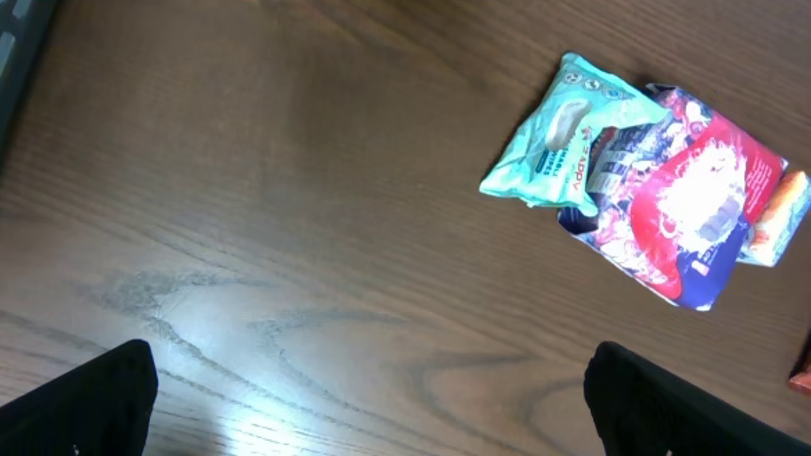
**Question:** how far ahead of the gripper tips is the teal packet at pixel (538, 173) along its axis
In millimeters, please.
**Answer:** 223

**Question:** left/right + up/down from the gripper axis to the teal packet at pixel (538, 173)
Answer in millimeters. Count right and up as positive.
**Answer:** [+118, -45]

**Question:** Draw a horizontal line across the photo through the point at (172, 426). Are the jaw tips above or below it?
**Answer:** above

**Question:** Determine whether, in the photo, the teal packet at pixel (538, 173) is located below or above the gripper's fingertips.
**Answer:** above

